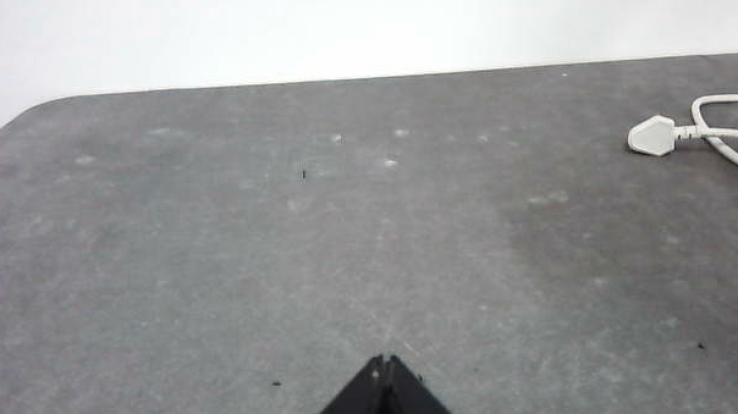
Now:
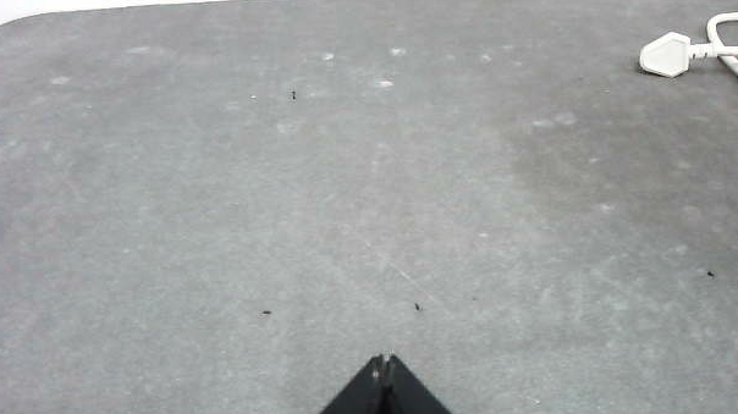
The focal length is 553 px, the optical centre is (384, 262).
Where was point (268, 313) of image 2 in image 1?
[278, 384]
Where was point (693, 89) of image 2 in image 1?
[680, 168]
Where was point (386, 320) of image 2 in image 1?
hidden
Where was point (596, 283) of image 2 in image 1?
[592, 355]
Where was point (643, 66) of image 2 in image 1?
[631, 146]
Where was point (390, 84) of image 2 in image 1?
[394, 164]
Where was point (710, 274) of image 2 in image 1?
[701, 346]
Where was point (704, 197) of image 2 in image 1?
[693, 271]
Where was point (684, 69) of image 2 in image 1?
[671, 148]
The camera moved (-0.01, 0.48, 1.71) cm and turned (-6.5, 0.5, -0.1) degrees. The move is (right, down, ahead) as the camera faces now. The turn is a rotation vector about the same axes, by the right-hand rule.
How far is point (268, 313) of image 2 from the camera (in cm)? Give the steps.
Match in image 1: (278, 384)
Lens distortion: small
With the camera's turn undone = (278, 384) rotated by (6.5, -0.5, 0.1) degrees = (275, 320)
Parallax in x = 275 - 268 = 7 px, too small to triangulate
Estimated depth ≈ 26.6 cm
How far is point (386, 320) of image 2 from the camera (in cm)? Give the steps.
Match in image 1: hidden, so can't triangulate
Estimated depth ≈ 25.9 cm
